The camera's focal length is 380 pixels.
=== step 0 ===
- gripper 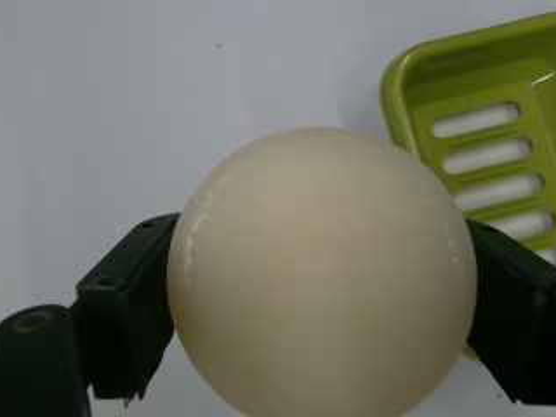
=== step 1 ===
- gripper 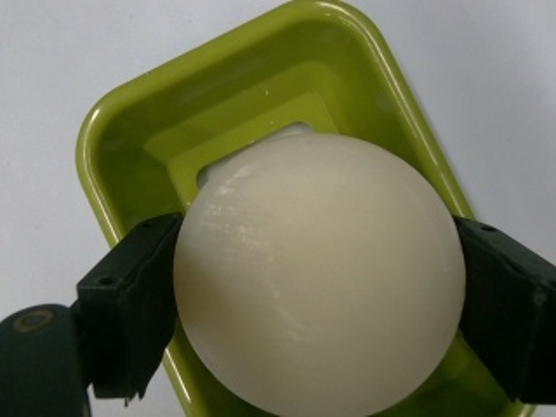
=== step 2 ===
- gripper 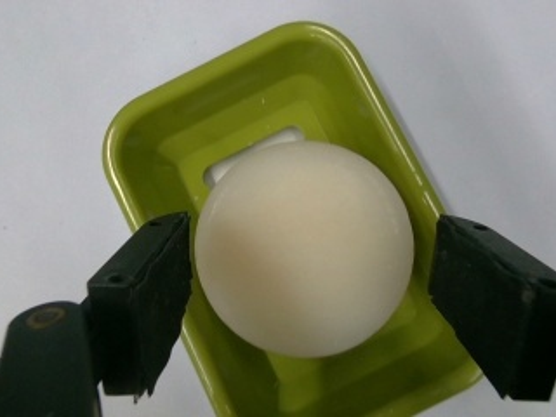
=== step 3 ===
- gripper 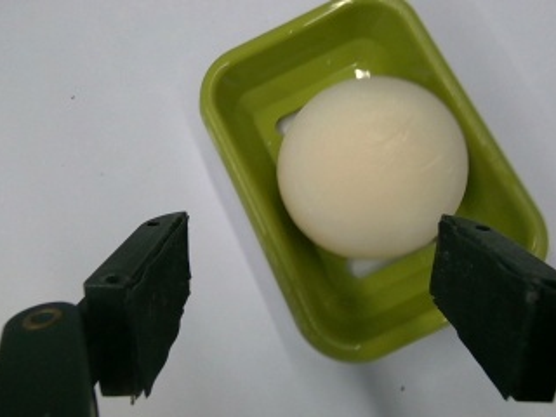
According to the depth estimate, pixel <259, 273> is 168 millimetres from the camera.
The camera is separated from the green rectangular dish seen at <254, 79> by 159 millimetres.
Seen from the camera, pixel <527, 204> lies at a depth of 129 millimetres.
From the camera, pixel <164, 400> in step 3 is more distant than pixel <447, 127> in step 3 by 40 millimetres.
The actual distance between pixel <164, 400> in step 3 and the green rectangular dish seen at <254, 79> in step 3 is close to 145 millimetres.
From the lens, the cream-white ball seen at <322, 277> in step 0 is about 71 millimetres away.
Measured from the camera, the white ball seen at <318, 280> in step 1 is 73 millimetres away.
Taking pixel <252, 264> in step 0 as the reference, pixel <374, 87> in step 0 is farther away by 110 millimetres.
